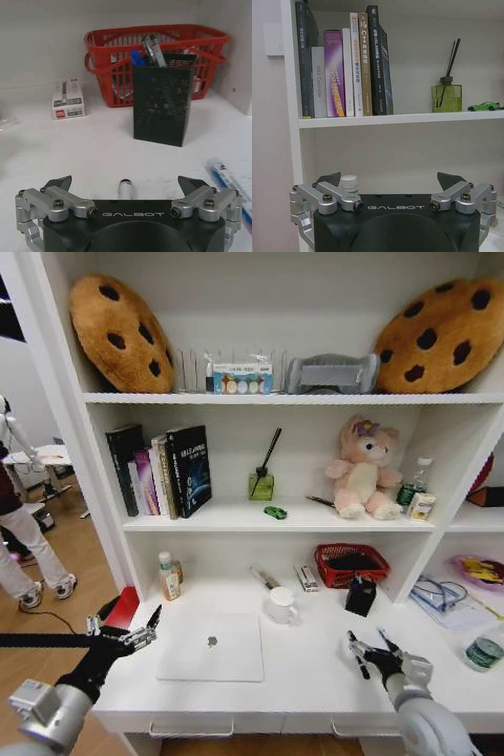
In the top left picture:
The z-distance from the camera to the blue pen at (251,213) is 21 cm.
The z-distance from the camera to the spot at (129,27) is 50 cm.
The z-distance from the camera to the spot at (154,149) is 32 cm.
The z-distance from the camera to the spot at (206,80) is 42 cm.
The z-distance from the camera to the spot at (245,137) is 33 cm.
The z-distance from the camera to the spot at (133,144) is 32 cm.
